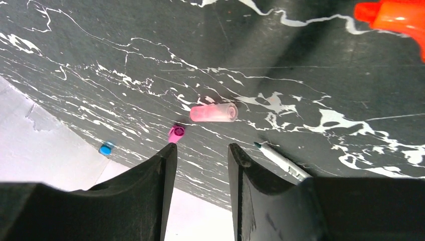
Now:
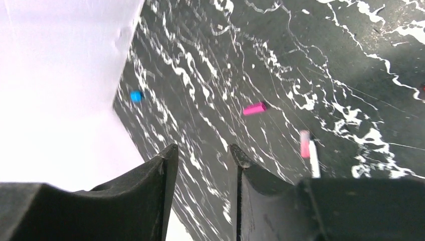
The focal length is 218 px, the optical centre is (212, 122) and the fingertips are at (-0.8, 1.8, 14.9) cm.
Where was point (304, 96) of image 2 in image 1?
[199, 103]
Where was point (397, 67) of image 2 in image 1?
out of view
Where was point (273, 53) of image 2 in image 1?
[118, 72]
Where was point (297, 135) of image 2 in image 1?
[239, 142]
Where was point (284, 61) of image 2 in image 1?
[135, 75]
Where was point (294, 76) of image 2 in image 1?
[164, 86]
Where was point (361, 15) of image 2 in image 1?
out of view
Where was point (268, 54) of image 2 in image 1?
[117, 76]
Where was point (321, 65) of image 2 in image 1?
[170, 58]
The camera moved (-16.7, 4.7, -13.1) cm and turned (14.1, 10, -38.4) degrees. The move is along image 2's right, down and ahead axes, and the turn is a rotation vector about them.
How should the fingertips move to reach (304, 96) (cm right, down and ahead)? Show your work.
In image 1: (199, 103)
Lens distortion: small
Corrected for the turn = (199, 103) rotated by (-14.1, -10, 38.4) degrees = (160, 137)
Parallax in x = 160 − 304 = -144 px
Pixels from centre = 160 − 212 = -52 px
Depth = (focal length × move right − pixels from centre × move ahead) ÷ parallax = (218 × (-16.7) − (-52) × (-13.1)) ÷ (-144) = (-3640.6 − 681.2) ÷ (-144) = -4321.8 ÷ (-144) = 30.0 cm
Right of the camera = (x − centre x) × depth ÷ focal length = (304 − 212) × 30.0 ÷ 218 = 12.7 cm
Down from the camera = (y − centre y) × depth ÷ focal length = (96 − 122) × 30.0 ÷ 218 = -3.6 cm
From the fingertips = (right, down, depth) − fingertips = (12.7, -3.6, 30.0) − (-0.8, 1.8, 14.9) = (13.5, -5.4, 15.1) cm
Between the fingers? no
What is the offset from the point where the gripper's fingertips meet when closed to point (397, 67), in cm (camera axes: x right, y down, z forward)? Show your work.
In image 1: out of view, so can't triangulate
Depth ≈ 22.4 cm
Right of the camera ≈ 19.3 cm
Down from the camera ≈ -5.7 cm
From the fingertips = (right, down, depth) − fingertips = (19.3, -5.7, 22.4) − (-0.8, 1.8, 14.9) = (20.1, -7.5, 7.5) cm
Between the fingers? no
